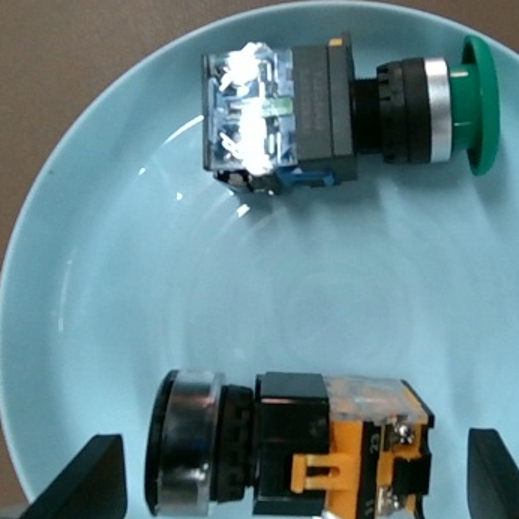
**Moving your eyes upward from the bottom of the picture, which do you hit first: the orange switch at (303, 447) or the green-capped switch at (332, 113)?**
the orange switch

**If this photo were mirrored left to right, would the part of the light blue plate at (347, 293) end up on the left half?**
yes

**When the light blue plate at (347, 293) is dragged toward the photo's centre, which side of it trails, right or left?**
right

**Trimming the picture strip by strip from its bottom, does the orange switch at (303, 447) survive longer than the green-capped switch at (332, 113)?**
no

